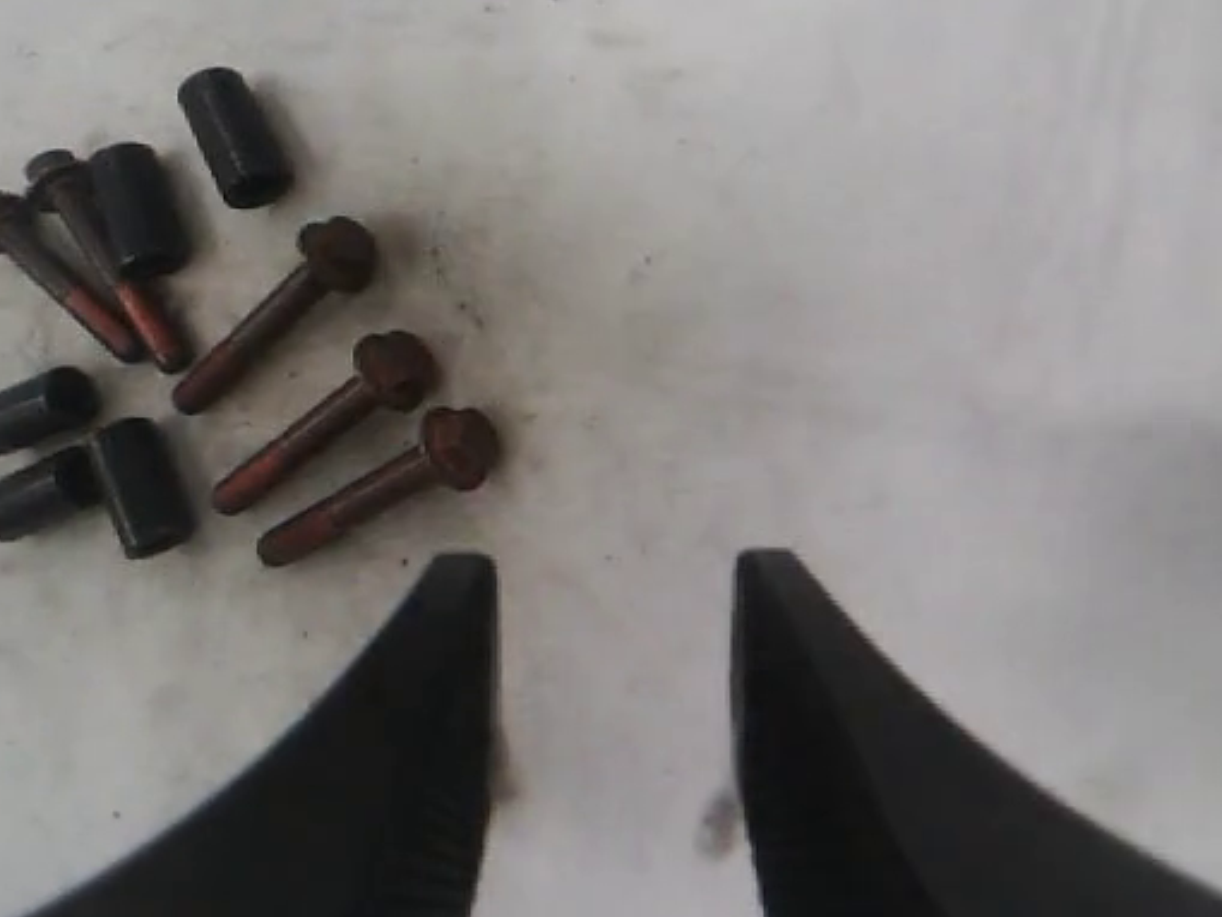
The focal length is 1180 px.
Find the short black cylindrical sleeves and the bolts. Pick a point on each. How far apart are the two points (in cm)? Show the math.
Short black cylindrical sleeves: pixel (236, 135), depth ≈ 30.2 cm
Bolts: pixel (315, 428), depth ≈ 28.9 cm
Offset across the image ≈ 7.7 cm
Depth offset = 30.2 − 28.9 = 1.3 cm
Total distance = √(offset across the image² + depth offset²) = √(7.7² + 1.3²) = 7.8 cm
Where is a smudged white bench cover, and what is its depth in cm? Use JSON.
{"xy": [997, 147], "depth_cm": 22.5}
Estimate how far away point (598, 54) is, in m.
0.269
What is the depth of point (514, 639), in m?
0.270
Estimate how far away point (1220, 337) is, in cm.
20.5
